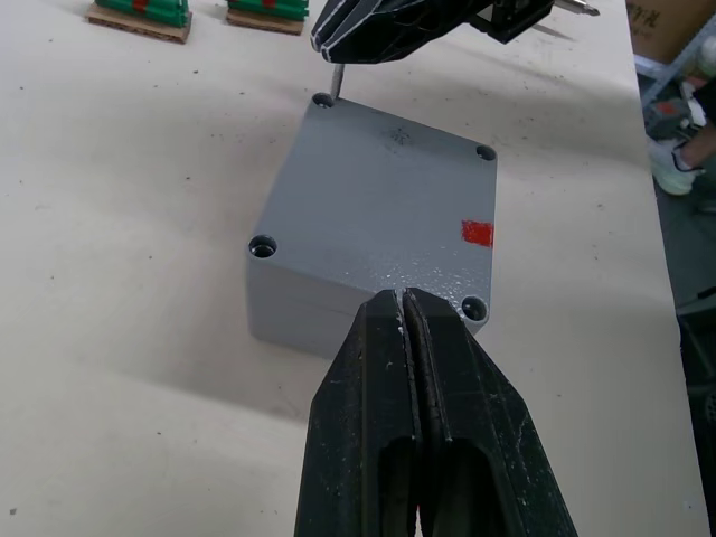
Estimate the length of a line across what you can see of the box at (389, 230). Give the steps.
Real size: about 7.3 cm
Edge pixels: (258, 222), (492, 237)
Size in pixels = sqrt((492 - 258)^2 + (237 - 222)^2) = 234 px
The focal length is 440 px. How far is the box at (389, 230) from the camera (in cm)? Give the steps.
Depth = focal length * real size / size in pixels = 440 * 7.3 / 234 = 13.7 cm
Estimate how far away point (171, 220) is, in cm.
17.6
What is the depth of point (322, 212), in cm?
13.1
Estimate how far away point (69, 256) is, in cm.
16.0
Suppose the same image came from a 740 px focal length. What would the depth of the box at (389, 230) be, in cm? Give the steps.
Depth = focal length * real size / size in pixels = 740 * 7.3 / 234 = 23.1 cm
